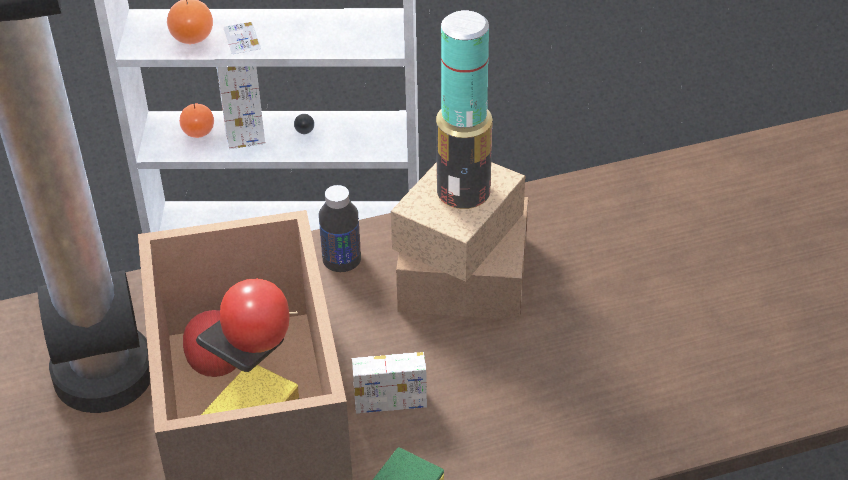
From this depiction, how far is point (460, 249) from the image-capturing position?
5.727 feet

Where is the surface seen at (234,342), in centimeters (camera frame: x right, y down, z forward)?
(-21.1, 11.4, 162.7)

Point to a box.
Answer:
(389, 382)

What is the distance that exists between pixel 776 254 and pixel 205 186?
1.512 m

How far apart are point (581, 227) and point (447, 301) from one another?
242 mm

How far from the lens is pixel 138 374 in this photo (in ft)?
5.700

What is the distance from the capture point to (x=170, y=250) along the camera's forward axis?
172.4 cm

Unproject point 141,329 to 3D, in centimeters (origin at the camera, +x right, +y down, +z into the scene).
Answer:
(-35.6, 11.3, 183.5)

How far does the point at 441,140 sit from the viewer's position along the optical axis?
1710 millimetres

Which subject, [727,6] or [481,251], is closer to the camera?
[481,251]

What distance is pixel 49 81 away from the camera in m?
1.379

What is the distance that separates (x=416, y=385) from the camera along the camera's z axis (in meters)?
1.708

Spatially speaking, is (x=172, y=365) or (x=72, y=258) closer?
(x=72, y=258)

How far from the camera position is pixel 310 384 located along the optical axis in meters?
1.763

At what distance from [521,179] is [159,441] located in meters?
0.571

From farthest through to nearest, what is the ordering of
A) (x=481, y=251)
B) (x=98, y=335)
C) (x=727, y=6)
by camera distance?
1. (x=727, y=6)
2. (x=481, y=251)
3. (x=98, y=335)

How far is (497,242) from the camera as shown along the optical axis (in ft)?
5.974

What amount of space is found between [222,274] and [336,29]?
983 mm
